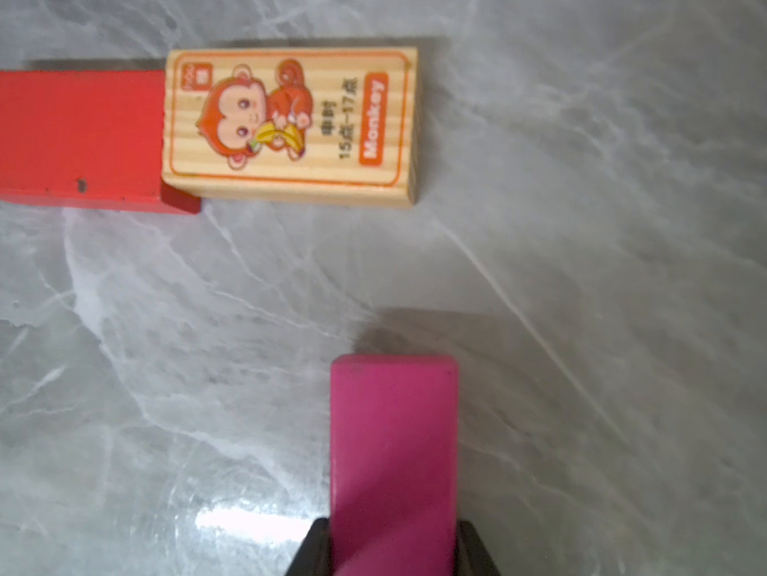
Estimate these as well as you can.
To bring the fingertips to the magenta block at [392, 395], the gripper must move 1 mm left, 38 mm up and 5 mm forward.
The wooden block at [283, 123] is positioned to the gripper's left.
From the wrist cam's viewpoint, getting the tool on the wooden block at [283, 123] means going up.
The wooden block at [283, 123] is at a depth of 86 mm.
